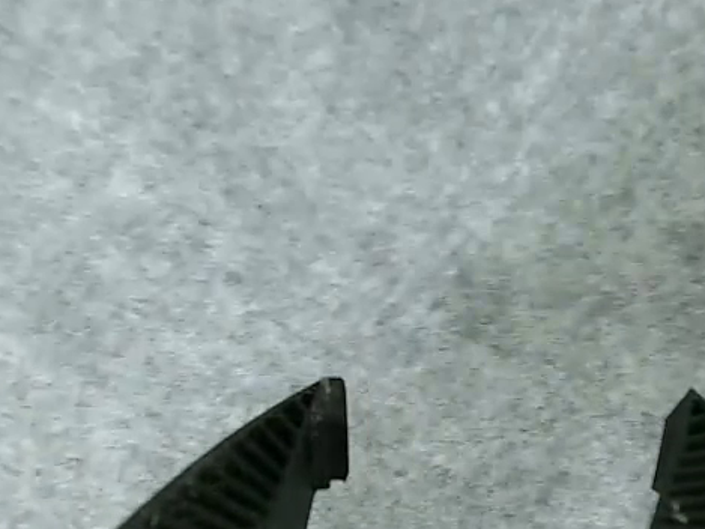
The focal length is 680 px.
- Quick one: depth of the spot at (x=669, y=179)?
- 15.2 centimetres
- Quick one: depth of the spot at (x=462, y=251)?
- 15.9 centimetres
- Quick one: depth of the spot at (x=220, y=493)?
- 9.7 centimetres
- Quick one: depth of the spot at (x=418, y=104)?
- 14.7 centimetres
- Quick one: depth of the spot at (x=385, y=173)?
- 15.3 centimetres
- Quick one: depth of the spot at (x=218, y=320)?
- 16.7 centimetres
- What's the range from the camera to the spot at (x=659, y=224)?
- 15.6 centimetres
